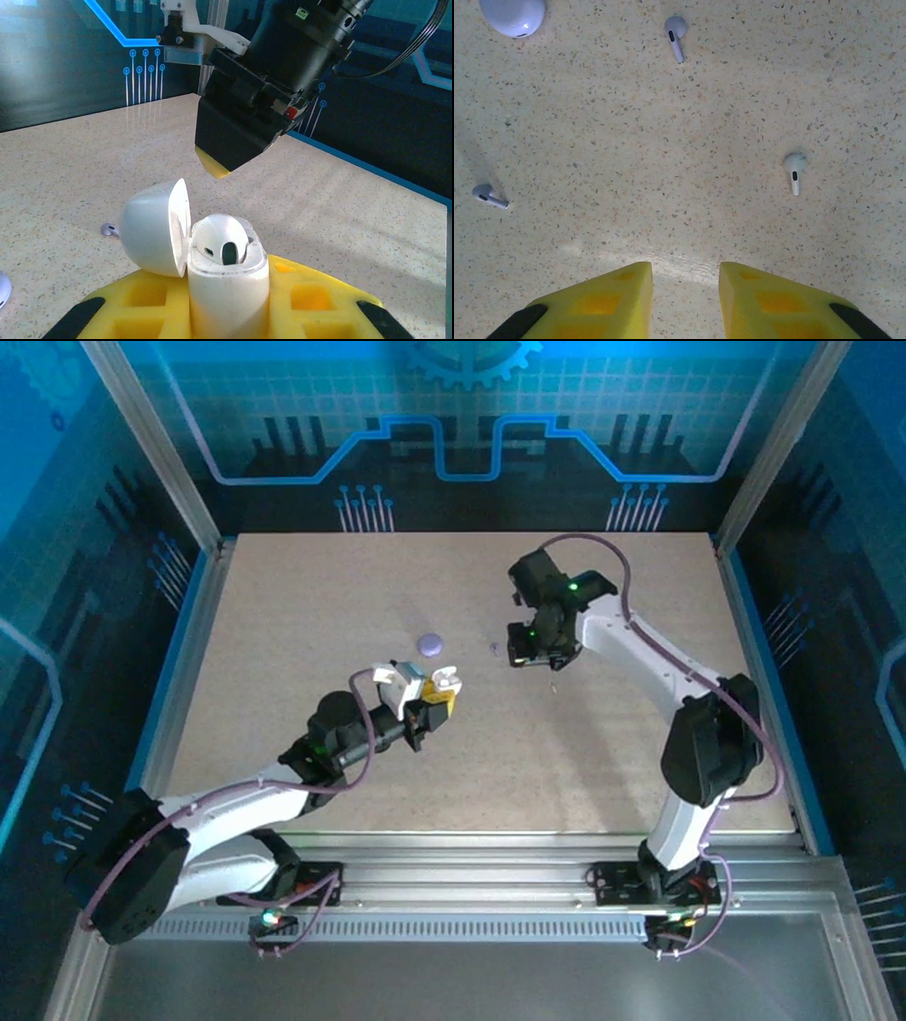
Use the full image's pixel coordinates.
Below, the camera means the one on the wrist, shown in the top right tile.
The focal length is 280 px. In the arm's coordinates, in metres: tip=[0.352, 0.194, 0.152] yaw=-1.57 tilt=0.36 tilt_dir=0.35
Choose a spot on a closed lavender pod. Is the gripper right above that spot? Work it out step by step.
Closed lavender pod: pixel (514, 14)
Going straight down, the gripper lands at: (705, 193)
Error right in the picture ~ -0.144 m
Error up in the picture ~ 0.142 m
Picture right, in the arm's axes = (cos(yaw), sin(yaw)) = (cos(-1.57), sin(-1.57)) = (0.001, -1.000)
Picture up, in the arm's axes = (-sin(yaw), cos(yaw)) = (1.000, 0.001)
Move = error right * picture right + error up * picture up = -0.144 * (0.001, -1.000) + 0.142 * (1.000, 0.001) = (0.142, 0.144) m
Goal = tip + move = (0.352, 0.194) + (0.142, 0.144) = (0.494, 0.338) m
Distance to move = sqrt(0.142**2 + 0.144**2) = 0.202 m
Lined up (within 0.02 m)? 0.202 >= 0.02, so no
